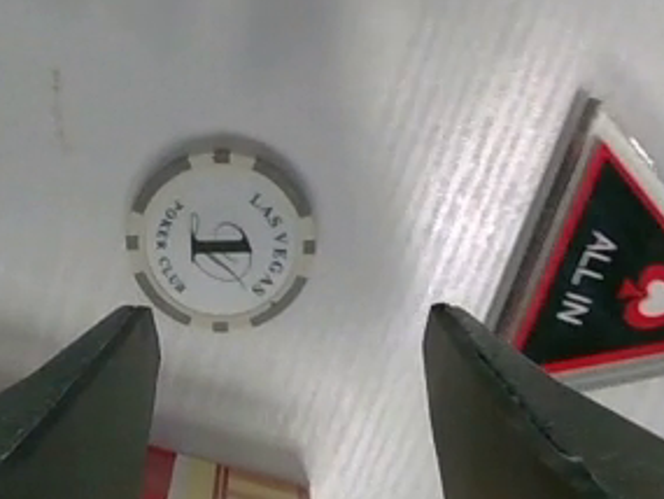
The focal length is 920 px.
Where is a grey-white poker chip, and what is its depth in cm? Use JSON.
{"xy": [220, 220], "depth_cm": 19.3}
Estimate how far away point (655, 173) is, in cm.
18.8
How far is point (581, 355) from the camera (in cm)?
19.6
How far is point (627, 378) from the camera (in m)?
0.197
